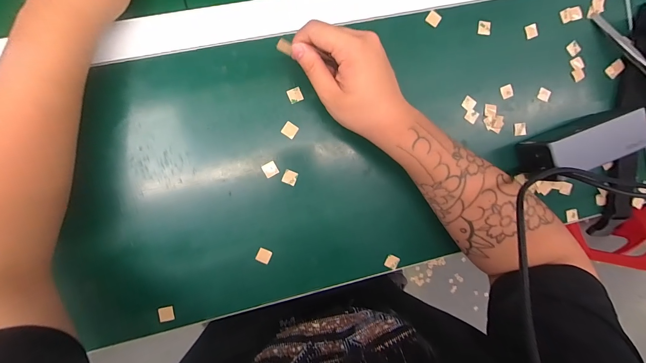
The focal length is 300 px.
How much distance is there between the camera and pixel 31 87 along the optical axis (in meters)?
0.247

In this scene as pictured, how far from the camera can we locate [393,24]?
36.6 centimetres

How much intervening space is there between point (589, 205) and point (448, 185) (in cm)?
25.6

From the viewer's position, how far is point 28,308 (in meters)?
0.232

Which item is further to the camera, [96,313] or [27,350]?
[96,313]

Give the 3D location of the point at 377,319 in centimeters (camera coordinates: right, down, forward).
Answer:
(5.4, 13.7, 30.0)

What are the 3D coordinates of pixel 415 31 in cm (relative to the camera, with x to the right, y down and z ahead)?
(11.2, -18.2, 36.7)

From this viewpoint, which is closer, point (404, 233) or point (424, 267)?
point (404, 233)

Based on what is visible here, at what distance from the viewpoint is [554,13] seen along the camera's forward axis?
38.9cm

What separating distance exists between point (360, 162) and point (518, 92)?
0.222m

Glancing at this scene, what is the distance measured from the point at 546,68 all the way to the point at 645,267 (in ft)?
3.421

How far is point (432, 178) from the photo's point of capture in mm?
308

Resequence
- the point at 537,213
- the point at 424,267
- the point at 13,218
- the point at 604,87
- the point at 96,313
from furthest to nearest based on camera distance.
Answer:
the point at 424,267 > the point at 604,87 > the point at 96,313 > the point at 537,213 > the point at 13,218

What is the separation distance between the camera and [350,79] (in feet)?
0.885

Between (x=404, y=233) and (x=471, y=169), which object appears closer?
(x=471, y=169)

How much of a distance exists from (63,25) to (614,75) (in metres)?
0.621

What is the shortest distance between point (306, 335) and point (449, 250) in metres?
0.195

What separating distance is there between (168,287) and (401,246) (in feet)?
0.904

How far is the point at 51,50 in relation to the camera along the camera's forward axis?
0.841 feet

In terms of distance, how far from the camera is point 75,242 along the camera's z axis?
1.081ft

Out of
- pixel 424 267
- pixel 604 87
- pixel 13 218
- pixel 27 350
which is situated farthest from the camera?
pixel 424 267

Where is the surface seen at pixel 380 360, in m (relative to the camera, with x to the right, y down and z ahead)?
(0.048, 0.148, 0.251)

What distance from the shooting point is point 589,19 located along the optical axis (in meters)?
0.391
